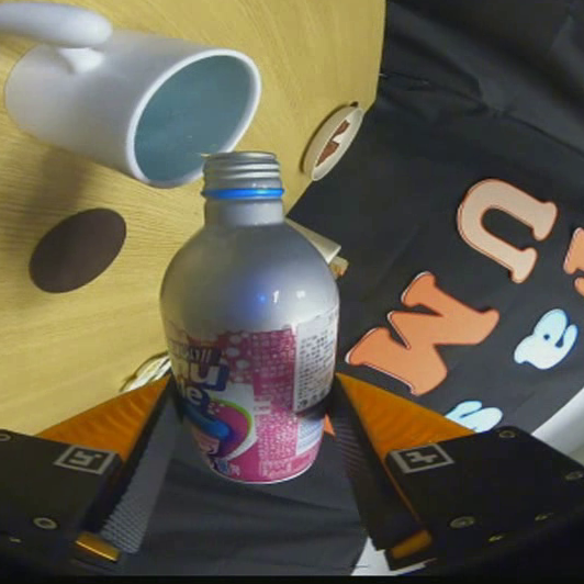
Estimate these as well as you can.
A gripper closing on the silver bottle needs an opening of about 6.2 cm.
Of the dark brown round coaster and the white cup, the camera is farther from the dark brown round coaster.
Between the silver bottle and the black booth cloth, the one closer to the camera is the silver bottle.
